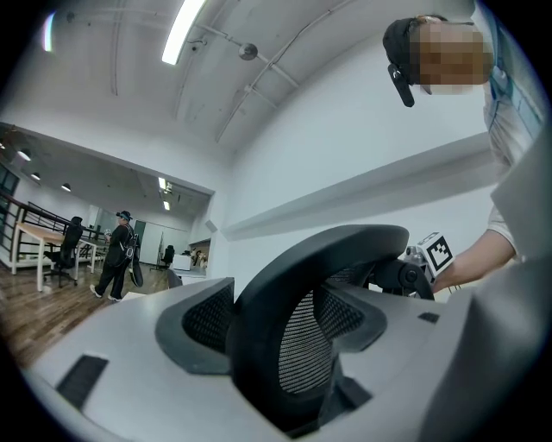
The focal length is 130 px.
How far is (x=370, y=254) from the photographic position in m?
0.082

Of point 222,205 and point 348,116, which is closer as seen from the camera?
point 348,116

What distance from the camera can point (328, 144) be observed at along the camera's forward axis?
2.313 ft

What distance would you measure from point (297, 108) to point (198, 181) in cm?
179.0

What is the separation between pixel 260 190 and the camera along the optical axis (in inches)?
46.72

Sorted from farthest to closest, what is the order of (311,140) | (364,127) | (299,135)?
(299,135) > (311,140) > (364,127)

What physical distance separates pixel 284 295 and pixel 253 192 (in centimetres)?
130.2

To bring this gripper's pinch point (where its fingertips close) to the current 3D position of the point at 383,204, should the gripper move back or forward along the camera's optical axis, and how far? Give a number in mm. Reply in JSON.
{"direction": "forward", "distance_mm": 440}

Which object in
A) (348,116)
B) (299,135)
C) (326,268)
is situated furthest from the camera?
(299,135)

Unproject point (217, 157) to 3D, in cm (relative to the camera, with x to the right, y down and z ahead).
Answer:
(-111.2, -116.7, 220.9)

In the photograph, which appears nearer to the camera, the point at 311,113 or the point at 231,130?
the point at 311,113

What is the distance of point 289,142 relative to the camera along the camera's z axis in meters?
1.037

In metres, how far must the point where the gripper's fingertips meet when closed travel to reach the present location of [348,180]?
0.621

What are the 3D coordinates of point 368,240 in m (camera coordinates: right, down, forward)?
(0.066, 0.015, 0.081)

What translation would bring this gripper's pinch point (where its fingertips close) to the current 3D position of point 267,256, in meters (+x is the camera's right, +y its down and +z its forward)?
(-0.087, 0.283, 1.024)

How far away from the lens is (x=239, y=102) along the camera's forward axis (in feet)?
4.904

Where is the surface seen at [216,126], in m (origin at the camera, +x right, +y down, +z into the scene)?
(-1.136, -1.767, 2.046)

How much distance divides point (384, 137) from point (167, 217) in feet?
22.962

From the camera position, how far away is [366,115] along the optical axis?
0.531 metres

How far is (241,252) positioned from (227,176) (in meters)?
1.488

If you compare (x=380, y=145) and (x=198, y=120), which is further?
(x=198, y=120)

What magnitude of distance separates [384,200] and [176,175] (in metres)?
2.475

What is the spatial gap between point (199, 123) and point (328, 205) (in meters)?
2.752

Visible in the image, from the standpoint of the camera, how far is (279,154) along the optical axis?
1.121 meters

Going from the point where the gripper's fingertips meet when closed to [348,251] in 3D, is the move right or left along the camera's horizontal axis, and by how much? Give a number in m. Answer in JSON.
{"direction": "right", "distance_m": 0.040}

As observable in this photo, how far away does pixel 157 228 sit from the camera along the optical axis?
458.9 cm

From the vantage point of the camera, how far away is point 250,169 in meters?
1.550
